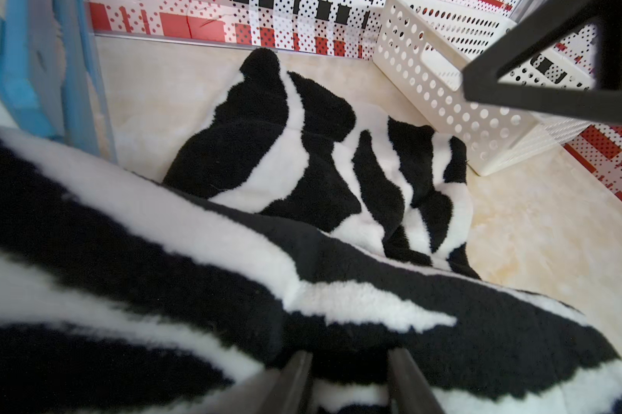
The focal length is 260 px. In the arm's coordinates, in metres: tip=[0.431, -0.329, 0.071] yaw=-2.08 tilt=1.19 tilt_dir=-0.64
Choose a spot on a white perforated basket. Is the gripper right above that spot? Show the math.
White perforated basket: at (433, 34)
Where the gripper would land: (346, 366)
Offset right in the picture ≈ 0.091 m
Offset up in the picture ≈ 0.313 m
Picture right, in the arm's axes = (cos(yaw), sin(yaw)) = (cos(-2.08), sin(-2.08)) = (-0.487, -0.873)
Picture up, in the arm's axes = (-sin(yaw), cos(yaw)) = (0.873, -0.487)
Move = offset right × picture right + offset up × picture up = 0.091 × (-0.487, -0.873) + 0.313 × (0.873, -0.487) = (0.229, -0.232) m
New position = tip + move = (0.431, -0.329) + (0.229, -0.232) = (0.660, -0.561) m
Length of the move = √(0.229² + (-0.232)²) = 0.326 m
Lined up (within 0.02 m)? 0.326 ≥ 0.02, so no
